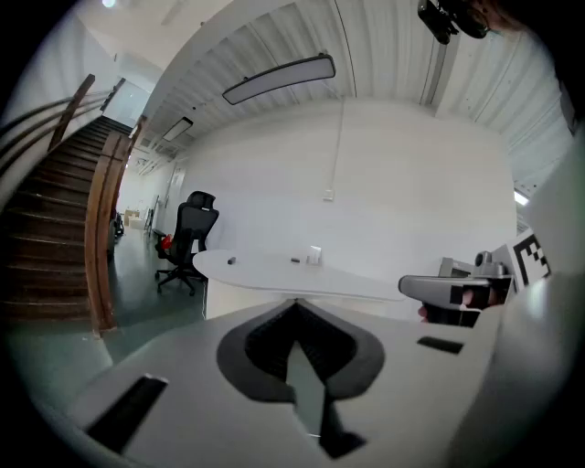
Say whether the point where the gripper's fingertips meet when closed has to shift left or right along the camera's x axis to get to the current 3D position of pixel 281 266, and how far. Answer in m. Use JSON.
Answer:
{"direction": "left", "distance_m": 0.073}

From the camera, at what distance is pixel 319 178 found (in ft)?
3.894

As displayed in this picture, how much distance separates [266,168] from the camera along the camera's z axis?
4.729 ft

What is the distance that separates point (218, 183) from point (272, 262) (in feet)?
5.387

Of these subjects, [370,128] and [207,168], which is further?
[207,168]

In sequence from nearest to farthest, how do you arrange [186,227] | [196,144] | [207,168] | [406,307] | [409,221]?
[406,307] → [409,221] → [186,227] → [207,168] → [196,144]

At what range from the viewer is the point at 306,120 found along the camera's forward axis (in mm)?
1329

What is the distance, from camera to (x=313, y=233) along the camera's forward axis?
114.7cm

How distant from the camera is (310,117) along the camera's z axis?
51.81 inches

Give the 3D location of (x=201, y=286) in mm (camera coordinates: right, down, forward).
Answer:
(-1236, 717, 1586)

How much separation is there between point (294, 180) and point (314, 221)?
46.6cm

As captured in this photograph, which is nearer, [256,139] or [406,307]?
[406,307]

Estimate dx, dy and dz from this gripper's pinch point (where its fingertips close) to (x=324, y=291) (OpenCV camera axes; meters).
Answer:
(0.125, 0.188, 0.432)

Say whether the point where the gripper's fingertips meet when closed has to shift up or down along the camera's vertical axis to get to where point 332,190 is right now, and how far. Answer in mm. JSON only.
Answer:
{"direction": "up", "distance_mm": 424}

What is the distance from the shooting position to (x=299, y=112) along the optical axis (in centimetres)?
138.7

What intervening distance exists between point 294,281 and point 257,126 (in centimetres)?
210.4

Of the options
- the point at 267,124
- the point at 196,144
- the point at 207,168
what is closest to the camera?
the point at 267,124

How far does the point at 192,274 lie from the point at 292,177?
179.4 centimetres

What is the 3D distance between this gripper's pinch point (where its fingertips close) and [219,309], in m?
0.598

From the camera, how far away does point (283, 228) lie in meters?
1.264

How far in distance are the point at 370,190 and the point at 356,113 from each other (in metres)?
0.937

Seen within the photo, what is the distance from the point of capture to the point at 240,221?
1491mm

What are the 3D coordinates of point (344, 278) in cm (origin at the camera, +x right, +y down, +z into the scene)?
(30.9, 27.3, 78.6)

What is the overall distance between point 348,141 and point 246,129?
1550 mm

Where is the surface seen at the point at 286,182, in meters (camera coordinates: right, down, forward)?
(-0.067, -0.510, 1.315)

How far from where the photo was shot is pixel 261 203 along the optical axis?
1403 mm

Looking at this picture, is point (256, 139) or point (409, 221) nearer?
point (409, 221)
